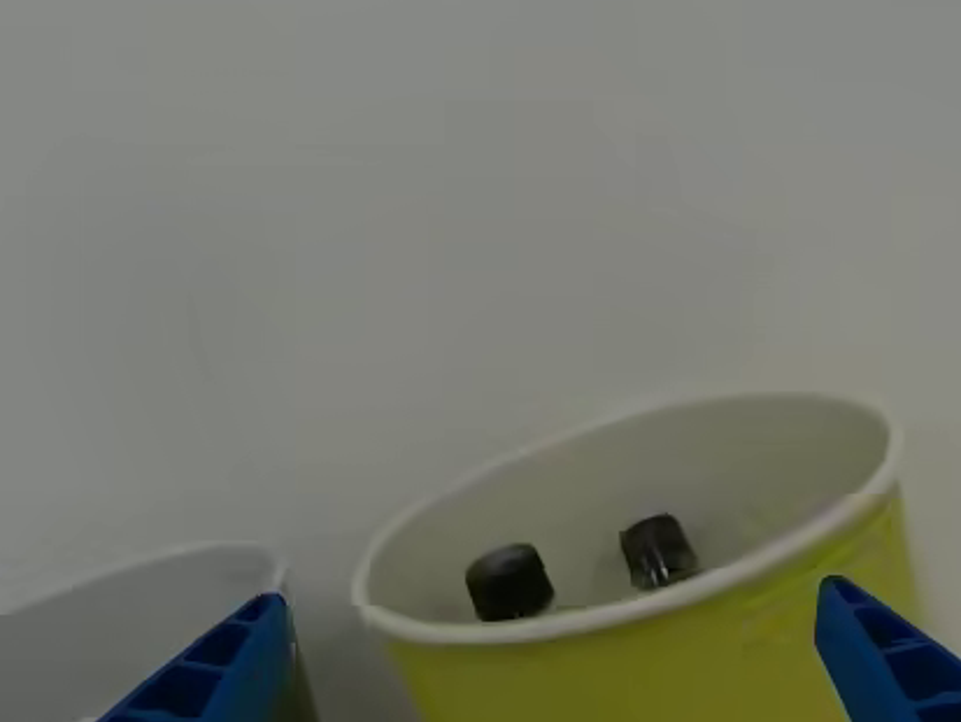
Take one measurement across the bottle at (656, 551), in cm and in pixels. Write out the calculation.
Actual size ≈ 2.8 cm
Opposite edges: (627, 561), (687, 541)
Size in pixels = √((687 - 627)² + (561 - 541)²) = 63 px
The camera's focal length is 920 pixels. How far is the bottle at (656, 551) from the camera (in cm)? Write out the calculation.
Depth = focal length · actual size / size in pixels = 920 · 2.8 / 63 = 40.9 cm
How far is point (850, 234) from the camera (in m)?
0.388
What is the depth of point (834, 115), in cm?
37.8
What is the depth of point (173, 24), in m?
0.413
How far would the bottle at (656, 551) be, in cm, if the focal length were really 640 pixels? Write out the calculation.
Depth = focal length · actual size / size in pixels = 640 · 2.8 / 63 = 28.4 cm
